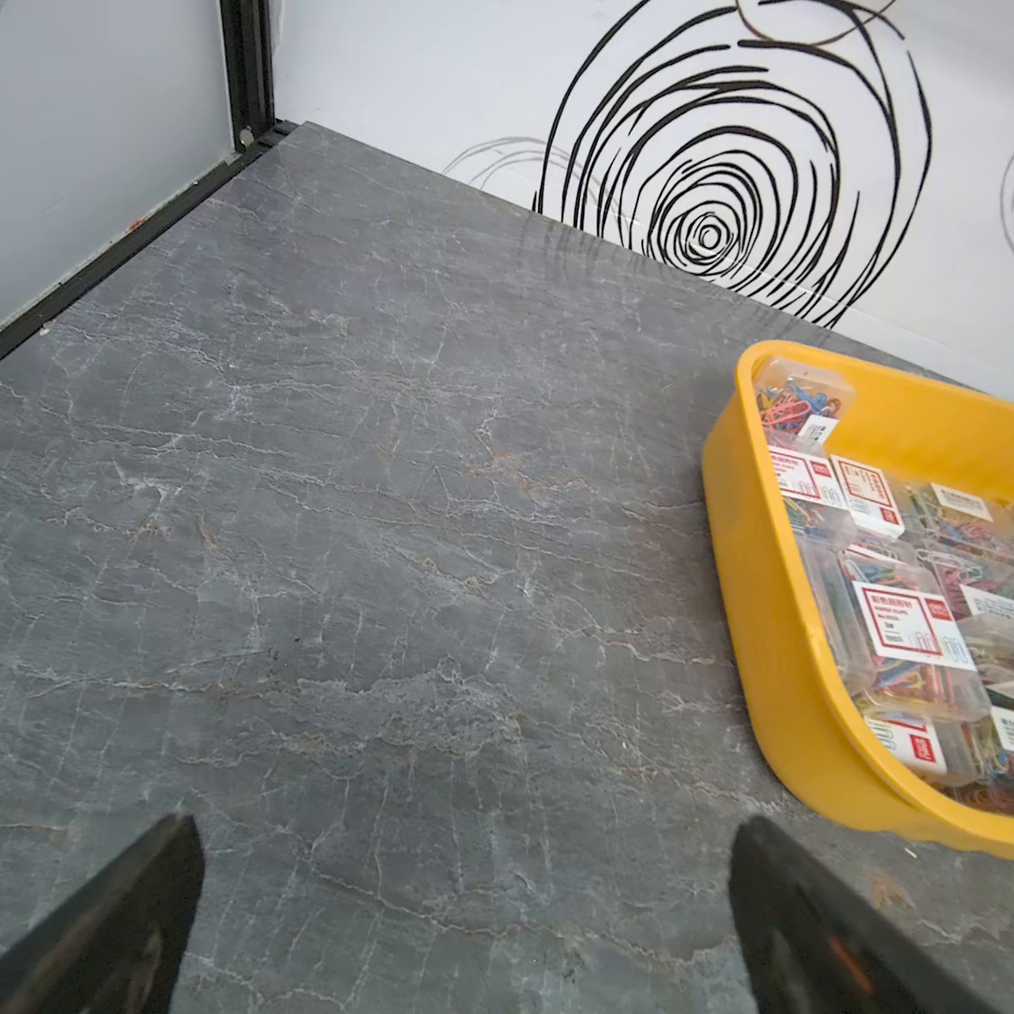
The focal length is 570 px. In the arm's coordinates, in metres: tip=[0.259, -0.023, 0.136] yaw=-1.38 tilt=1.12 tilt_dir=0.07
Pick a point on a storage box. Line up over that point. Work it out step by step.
Storage box: pixel (737, 545)
Going straight down, the gripper lands at: (376, 901)
Offset right in the image ~ 0.162 m
Offset up in the image ~ 0.140 m
Image right, in the arm's axes = (cos(yaw), sin(yaw)) = (cos(-1.38), sin(-1.38)) = (0.190, -0.982)
Image up, in the arm's axes = (-sin(yaw), cos(yaw)) = (0.982, 0.190)
Move = offset right * image right + offset up * image up = 0.162 * (0.190, -0.982) + 0.140 * (0.982, 0.190) = (0.168, -0.132) m
Target = tip + move = (0.259, -0.023) + (0.168, -0.132) = (0.427, -0.155) m
Distance to move = sqrt(0.168**2 + (-0.132)**2) = 0.214 m
Lined up before moving (within 0.02 m)? 0.214 >= 0.02, so no
